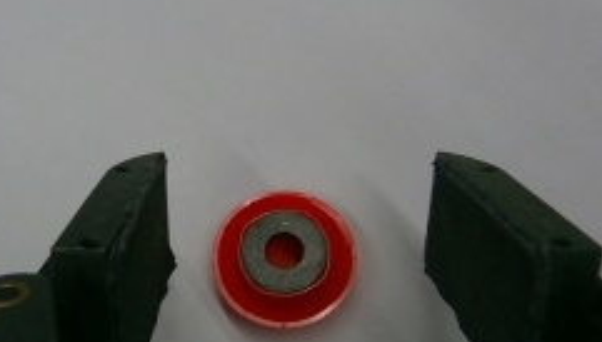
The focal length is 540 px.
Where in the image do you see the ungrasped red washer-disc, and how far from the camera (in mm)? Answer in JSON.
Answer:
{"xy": [286, 258], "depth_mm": 113}

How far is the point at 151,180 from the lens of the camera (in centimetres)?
8.4

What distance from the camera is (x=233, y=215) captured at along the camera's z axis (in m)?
0.115

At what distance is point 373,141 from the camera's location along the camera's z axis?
0.130 meters

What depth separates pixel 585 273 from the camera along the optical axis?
2.71 inches

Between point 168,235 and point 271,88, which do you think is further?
point 271,88

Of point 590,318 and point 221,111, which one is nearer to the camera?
point 590,318

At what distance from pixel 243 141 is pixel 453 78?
55 mm

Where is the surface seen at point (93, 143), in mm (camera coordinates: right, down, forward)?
(-51, -7, 129)

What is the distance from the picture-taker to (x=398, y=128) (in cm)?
13.1

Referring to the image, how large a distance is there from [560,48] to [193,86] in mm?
94

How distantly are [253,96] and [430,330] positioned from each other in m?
0.068

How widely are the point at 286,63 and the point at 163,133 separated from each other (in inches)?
1.44

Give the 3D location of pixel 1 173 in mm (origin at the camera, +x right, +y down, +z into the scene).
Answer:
(-72, 1, 125)

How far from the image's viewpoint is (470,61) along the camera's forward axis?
0.141m

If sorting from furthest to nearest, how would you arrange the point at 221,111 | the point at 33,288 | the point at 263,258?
1. the point at 221,111
2. the point at 263,258
3. the point at 33,288

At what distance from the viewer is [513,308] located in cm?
7.4

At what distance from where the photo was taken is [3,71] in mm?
140
